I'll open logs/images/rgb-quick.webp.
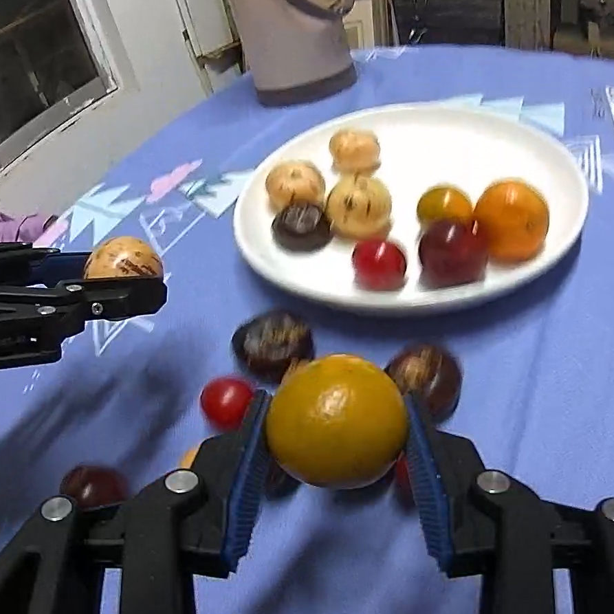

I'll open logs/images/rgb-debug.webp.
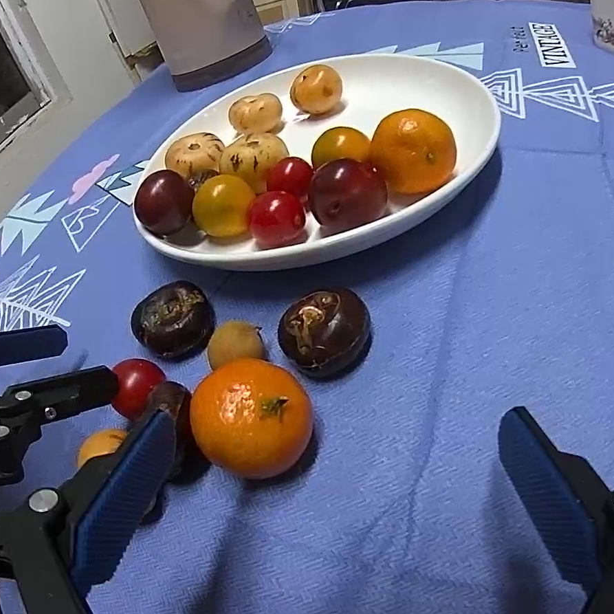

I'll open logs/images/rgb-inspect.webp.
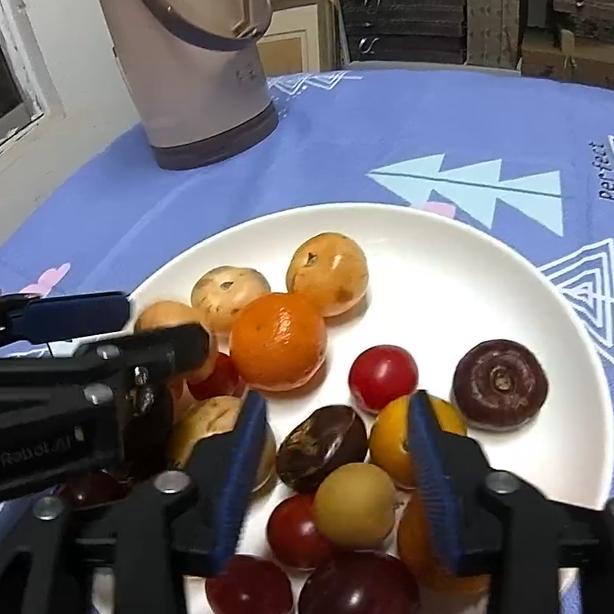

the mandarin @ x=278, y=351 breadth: 5 cm
